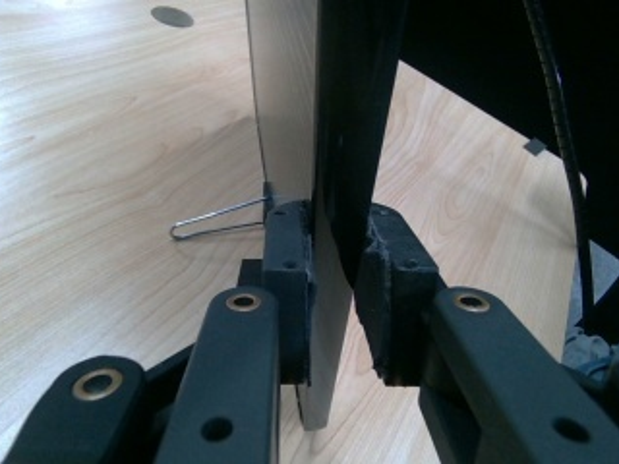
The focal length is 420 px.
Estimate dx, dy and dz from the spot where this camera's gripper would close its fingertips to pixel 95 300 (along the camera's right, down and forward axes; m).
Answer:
(-0.128, 0.038, 0.123)

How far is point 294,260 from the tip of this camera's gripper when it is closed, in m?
0.029

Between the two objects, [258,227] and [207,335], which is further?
[258,227]

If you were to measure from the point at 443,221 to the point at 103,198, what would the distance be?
0.964ft

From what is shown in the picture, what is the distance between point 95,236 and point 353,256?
0.221 metres

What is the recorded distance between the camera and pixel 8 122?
11.69 inches

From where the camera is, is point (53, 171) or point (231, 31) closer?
point (53, 171)

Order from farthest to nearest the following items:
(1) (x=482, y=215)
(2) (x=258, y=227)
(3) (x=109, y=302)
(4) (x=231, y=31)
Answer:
1. (4) (x=231, y=31)
2. (1) (x=482, y=215)
3. (2) (x=258, y=227)
4. (3) (x=109, y=302)

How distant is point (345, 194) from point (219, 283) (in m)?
0.202

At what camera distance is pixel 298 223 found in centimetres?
10.1

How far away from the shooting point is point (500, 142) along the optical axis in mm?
553

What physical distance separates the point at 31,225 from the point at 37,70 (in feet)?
0.566

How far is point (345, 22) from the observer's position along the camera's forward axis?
0.215 ft

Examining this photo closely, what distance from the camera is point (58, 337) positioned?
216 mm

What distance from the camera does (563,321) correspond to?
36.9 cm

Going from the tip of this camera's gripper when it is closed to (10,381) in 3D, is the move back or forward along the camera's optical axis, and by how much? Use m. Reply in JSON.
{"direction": "forward", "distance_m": 0.083}

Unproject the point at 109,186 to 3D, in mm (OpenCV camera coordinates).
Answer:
(-143, -32, 292)

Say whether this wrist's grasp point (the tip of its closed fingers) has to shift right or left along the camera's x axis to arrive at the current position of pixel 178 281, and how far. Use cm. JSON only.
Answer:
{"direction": "left", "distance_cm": 8.7}

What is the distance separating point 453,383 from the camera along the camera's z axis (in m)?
0.073

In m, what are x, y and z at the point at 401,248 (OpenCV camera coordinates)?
(0.019, 0.003, 0.088)

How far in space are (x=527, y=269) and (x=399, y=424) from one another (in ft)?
0.732

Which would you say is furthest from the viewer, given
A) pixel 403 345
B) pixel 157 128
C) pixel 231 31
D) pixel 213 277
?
pixel 231 31

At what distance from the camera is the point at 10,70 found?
33.2 cm

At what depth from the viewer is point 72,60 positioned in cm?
36.8

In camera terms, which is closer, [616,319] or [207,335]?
[207,335]

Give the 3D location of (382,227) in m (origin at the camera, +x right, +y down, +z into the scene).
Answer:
(0.017, -0.001, 0.098)

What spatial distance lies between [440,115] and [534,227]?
186 mm
